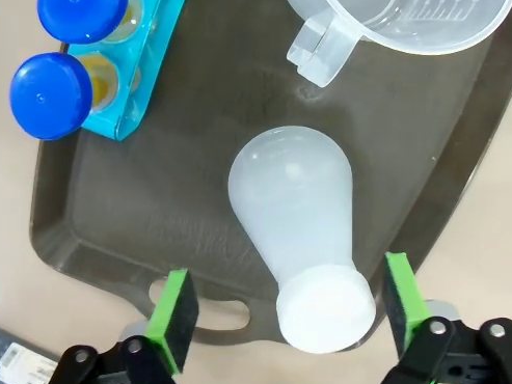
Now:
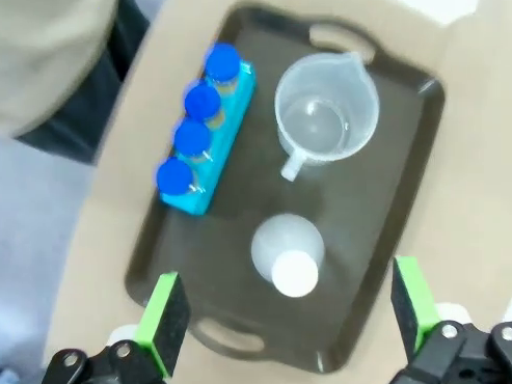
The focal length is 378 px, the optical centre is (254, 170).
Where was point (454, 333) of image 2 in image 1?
on the gripper
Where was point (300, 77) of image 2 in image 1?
out of view
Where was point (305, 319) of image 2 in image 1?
hidden
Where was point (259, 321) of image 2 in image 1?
[244, 285]
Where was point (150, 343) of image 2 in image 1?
on the gripper
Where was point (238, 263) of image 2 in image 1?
[207, 204]
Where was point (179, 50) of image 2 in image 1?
out of view
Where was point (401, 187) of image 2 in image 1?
[481, 87]
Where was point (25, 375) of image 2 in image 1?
out of view
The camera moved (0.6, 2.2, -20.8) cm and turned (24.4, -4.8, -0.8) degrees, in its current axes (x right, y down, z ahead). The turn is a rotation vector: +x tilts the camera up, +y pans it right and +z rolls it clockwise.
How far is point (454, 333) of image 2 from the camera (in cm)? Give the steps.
Same point in image 1: it moves with the camera, so can't triangulate
Depth by eye ≈ 8.8 cm
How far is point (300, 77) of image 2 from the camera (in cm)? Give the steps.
Same point in image 1: out of view, so can't triangulate
Depth by eye ≈ 36.1 cm
